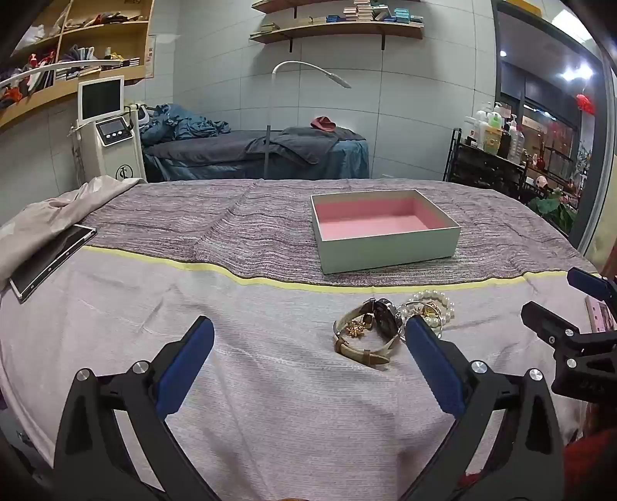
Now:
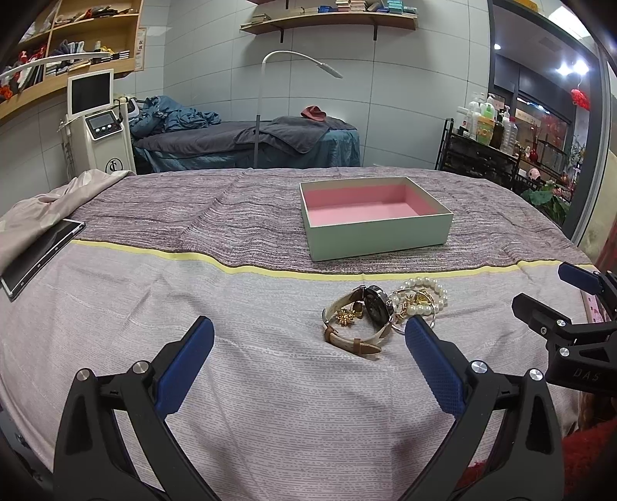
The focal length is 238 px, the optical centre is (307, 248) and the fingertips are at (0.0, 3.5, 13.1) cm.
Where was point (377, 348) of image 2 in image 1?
[385, 359]
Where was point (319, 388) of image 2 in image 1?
[329, 396]
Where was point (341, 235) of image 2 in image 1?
[352, 248]
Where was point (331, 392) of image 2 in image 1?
[341, 400]
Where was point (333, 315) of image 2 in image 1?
[344, 326]
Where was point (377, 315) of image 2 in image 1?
[386, 327]
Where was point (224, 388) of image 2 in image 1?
[237, 396]
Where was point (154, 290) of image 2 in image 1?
[167, 299]
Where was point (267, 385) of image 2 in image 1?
[280, 394]
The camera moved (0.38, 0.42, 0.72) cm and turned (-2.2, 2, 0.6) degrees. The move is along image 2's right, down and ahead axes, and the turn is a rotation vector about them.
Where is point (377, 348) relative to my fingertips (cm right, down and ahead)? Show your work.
Same point in image 1: (385, 359)
Lens distortion: too large to triangulate
Estimated depth ≈ 16.7 cm
Right of the camera ≈ 5.4 cm
Down from the camera ≈ 7.8 cm
Offset = (right, down, depth) − fingertips = (5.4, 7.8, 16.7) − (0.0, 3.5, 13.1) = (5.4, 4.3, 3.6) cm
If I closed now, would that point be between the fingertips? no
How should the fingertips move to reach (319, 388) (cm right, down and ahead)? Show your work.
Same point in image 1: (329, 396)
Lens distortion: too large to triangulate
Estimated depth ≈ 15.0 cm
Right of the camera ≈ 0.9 cm
Down from the camera ≈ 10.1 cm
Offset = (right, down, depth) − fingertips = (0.9, 10.1, 15.0) − (0.0, 3.5, 13.1) = (0.9, 6.6, 1.9) cm
If I closed now, would that point be between the fingertips? no
